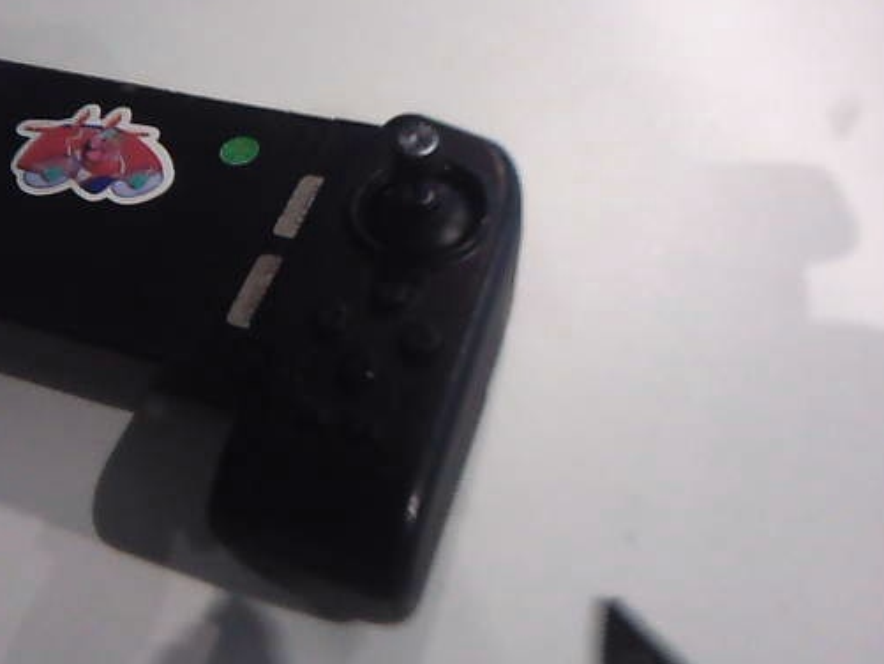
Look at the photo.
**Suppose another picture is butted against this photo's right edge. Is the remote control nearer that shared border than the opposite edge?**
No

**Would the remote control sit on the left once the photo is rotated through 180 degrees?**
No

